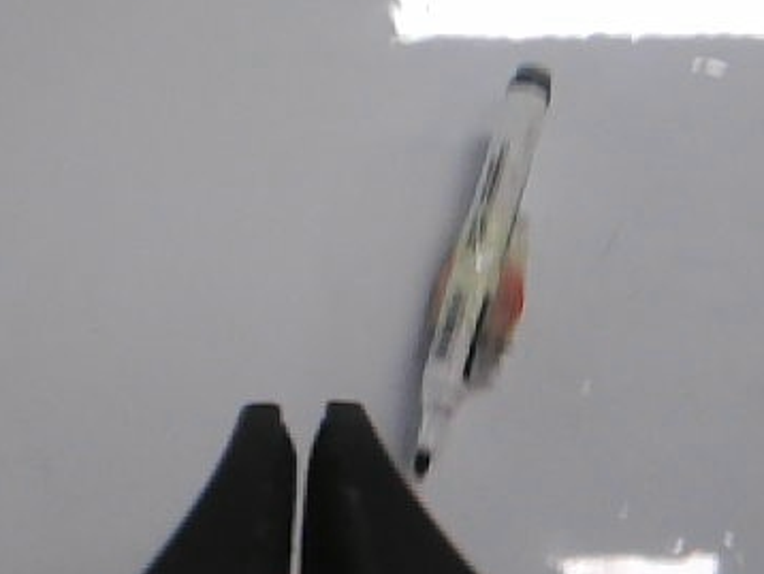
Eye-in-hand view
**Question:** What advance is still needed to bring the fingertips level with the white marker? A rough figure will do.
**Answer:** About 20 cm, forward only.

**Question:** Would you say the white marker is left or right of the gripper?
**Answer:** I'm going with right.

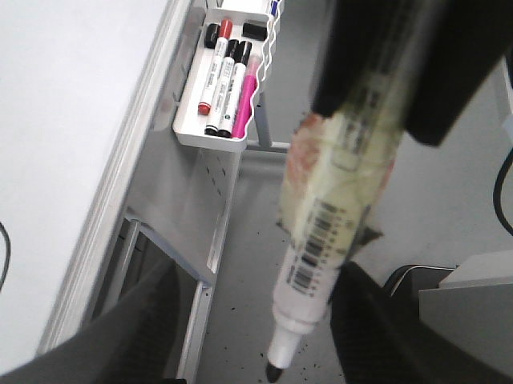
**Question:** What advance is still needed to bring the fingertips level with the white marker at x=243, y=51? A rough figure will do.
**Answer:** About 42 cm, forward only.

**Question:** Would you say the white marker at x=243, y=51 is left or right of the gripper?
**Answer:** I'm going with left.

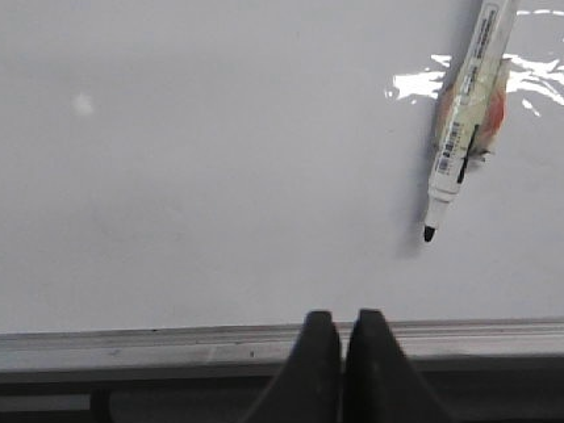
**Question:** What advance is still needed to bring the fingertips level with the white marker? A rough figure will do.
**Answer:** About 18 cm, forward only.

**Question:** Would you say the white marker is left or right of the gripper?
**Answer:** I'm going with right.

